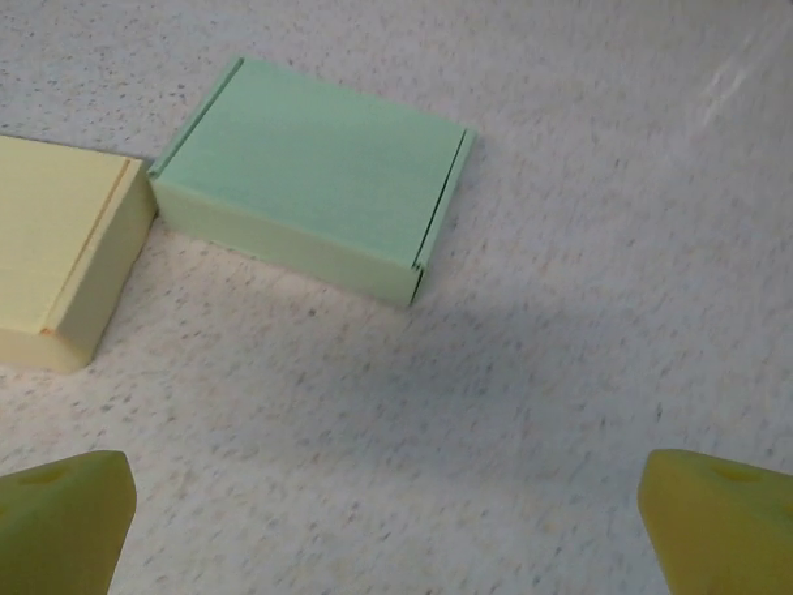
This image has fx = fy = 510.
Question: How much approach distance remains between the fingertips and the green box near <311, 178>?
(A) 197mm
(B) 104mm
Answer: A

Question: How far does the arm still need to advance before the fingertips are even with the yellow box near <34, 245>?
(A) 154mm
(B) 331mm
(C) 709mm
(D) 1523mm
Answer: A

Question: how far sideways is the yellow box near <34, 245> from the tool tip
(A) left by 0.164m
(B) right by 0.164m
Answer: A

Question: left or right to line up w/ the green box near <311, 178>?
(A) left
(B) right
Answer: A

